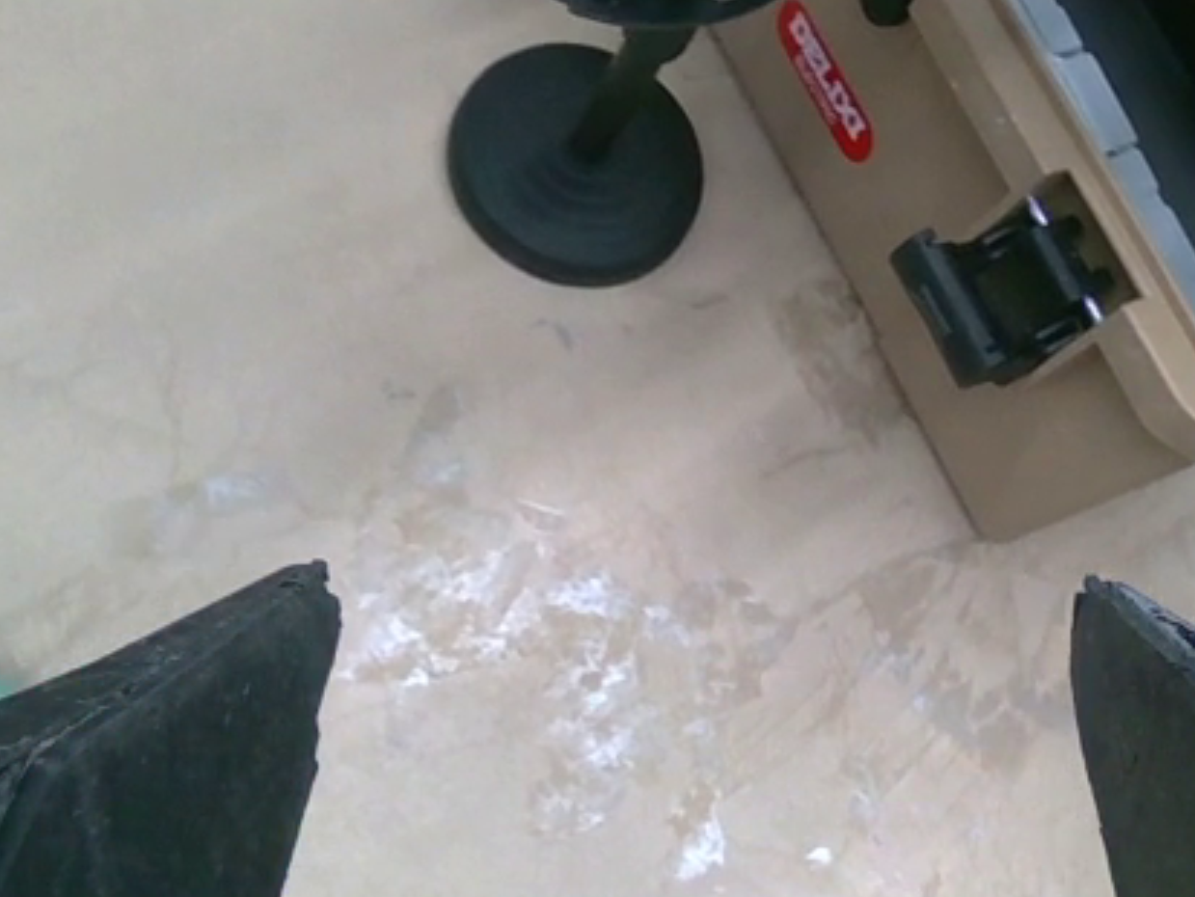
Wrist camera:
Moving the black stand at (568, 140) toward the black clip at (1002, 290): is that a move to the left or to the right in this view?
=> right
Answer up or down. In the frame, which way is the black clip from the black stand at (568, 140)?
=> down
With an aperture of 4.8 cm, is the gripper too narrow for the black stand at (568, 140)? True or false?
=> true
